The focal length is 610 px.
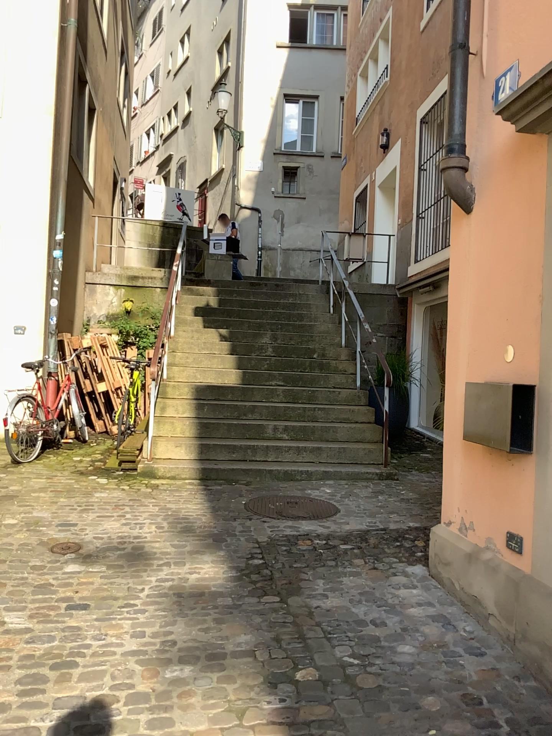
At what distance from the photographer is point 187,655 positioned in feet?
8.00

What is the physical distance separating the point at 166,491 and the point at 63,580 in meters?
1.72

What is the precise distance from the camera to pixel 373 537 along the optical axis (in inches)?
153

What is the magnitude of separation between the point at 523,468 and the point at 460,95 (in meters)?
2.01

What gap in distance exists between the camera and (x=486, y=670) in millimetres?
2395

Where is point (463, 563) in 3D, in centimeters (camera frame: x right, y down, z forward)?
(91, 96, 297)

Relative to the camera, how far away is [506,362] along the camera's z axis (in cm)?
278

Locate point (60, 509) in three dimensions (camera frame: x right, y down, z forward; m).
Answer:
(-1.53, 1.01, 4.32)

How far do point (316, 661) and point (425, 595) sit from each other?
0.87 metres

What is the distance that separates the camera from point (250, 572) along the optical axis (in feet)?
10.8

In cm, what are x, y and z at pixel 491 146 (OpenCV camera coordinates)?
(102, -105, 291)

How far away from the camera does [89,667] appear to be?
92.0 inches

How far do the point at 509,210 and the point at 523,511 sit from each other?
134 cm

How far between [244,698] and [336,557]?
1.44 metres

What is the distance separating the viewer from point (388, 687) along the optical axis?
2.27 m

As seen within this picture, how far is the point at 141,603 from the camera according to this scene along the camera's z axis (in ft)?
9.43

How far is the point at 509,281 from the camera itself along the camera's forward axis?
278cm
